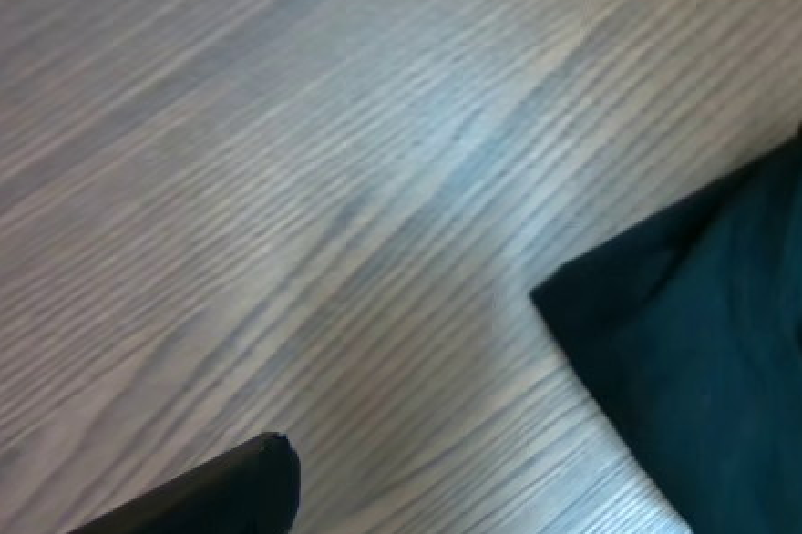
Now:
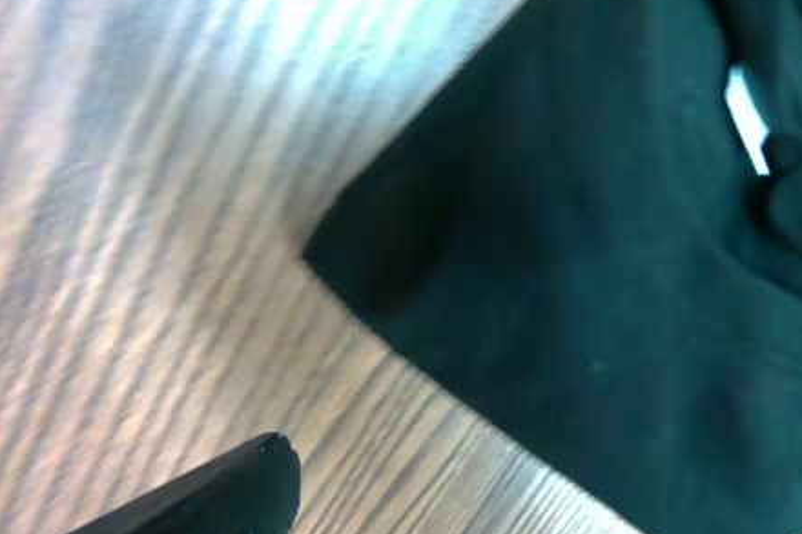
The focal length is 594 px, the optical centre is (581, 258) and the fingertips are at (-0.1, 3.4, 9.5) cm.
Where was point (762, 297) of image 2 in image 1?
out of view
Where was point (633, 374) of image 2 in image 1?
[727, 410]
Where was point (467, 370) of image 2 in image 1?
[629, 381]
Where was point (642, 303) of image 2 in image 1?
[745, 367]
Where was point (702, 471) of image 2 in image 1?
[750, 493]
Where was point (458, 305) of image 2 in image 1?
[637, 339]
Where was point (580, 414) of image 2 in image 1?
[686, 428]
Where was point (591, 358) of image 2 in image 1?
[705, 392]
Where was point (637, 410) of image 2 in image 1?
[724, 431]
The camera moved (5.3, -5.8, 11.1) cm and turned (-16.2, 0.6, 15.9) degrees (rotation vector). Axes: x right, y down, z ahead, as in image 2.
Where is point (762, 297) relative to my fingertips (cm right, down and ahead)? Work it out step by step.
Same point in image 1: out of view, so can't triangulate
Estimated depth ~ 14.5 cm
Right of the camera = (x - centre x) * depth / focal length = (762 - 581) * 14.5 / 594 = 4.4 cm
Down from the camera = (y - centre y) * depth / focal length = (297 - 258) * 14.5 / 594 = 1.0 cm
Offset = (right, down, depth) - fingertips = (4.4, 1.0, 14.5) - (-0.1, 3.4, 9.5) = (4.5, -2.4, 5.0) cm
If I closed now, would that point be between the fingertips? no
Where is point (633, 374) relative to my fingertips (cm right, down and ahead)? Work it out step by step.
Same point in image 1: (727, 410)
Lens distortion: small
Corrected for the turn = (727, 410) rotated by (16.2, -0.6, -15.9) degrees = (730, 197)
Parallax in y = 197 - 374 = -177 px
Pixels from centre = 197 - 258 = -61 px
Depth = (focal length * move down - pixels from centre * move ahead) / parallax = (594 * (-5.8) - (-61) * 11.1) / (-177) = (-3445.2 - (-677.1)) / (-177) = -2768.1 / (-177) = 15.6 cm
Right of the camera = (x - centre x) * depth / focal length = (633 - 581) * 15.6 / 594 = 1.4 cm
Down from the camera = (y - centre y) * depth / focal length = (374 - 258) * 15.6 / 594 = 3.0 cm
Offset = (right, down, depth) - fingertips = (1.4, 3.0, 15.6) - (-0.1, 3.4, 9.5) = (1.5, -0.4, 6.1) cm
If I closed now, would that point be between the fingertips? no
